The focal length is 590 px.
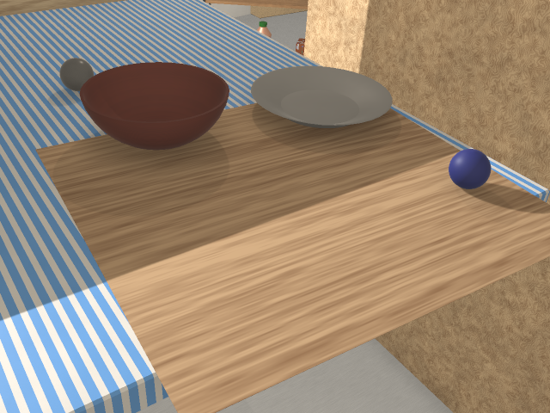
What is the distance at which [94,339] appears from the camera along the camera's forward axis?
1.325 ft

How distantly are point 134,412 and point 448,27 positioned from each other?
2.820 feet

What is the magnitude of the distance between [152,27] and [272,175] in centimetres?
47.2

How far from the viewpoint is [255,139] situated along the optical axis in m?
0.648

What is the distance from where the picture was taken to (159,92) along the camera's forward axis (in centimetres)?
68.3

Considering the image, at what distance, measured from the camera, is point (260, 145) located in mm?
638

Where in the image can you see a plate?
(321, 95)

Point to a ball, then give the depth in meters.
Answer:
(76, 73), 0.700 meters

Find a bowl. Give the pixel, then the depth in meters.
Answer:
(155, 102), 0.680 meters

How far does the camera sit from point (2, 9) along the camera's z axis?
93.8 cm

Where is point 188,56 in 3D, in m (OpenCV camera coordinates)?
(-0.124, -0.215, 0.842)

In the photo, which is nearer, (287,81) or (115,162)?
(115,162)

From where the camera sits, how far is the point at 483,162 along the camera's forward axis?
563 mm

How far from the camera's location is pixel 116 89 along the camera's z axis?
66.0 centimetres

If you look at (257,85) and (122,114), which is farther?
(257,85)

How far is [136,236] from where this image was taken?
49.8 cm

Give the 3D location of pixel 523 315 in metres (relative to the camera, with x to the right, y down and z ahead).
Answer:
(0.448, 0.196, 1.059)

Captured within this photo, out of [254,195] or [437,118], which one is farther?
[437,118]

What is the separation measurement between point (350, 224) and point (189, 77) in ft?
0.911

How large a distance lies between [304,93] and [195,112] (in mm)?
154
